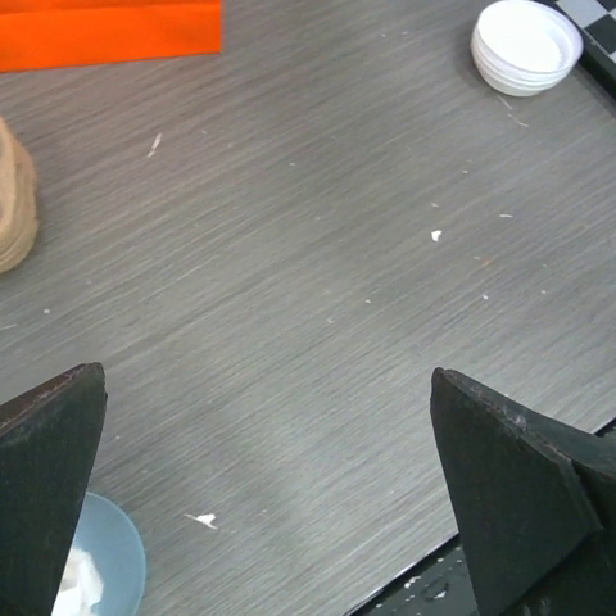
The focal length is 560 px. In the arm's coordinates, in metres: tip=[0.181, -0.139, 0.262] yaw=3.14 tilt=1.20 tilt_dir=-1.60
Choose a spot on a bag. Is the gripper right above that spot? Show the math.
Bag: at (13, 35)
Going straight down, the gripper lands at: (242, 453)
Offset right in the image ≈ -0.185 m
Offset up in the image ≈ 0.311 m
Image right, in the arm's axes = (cos(yaw), sin(yaw)) = (cos(3.14), sin(3.14)) = (-1.000, 0.002)
Image up, in the arm's axes = (-sin(yaw), cos(yaw)) = (-0.002, -1.000)
Move = offset right · image right + offset up · image up = -0.185 · (-1.000, 0.002) + 0.311 · (-0.002, -1.000) = (0.184, -0.311) m
Target = tip + move = (0.181, -0.139) + (0.184, -0.311) = (0.365, -0.450) m
Distance to move = √(0.184² + (-0.311)²) = 0.361 m
Lined up (within 0.02 m)? 0.361 ≥ 0.02, so no
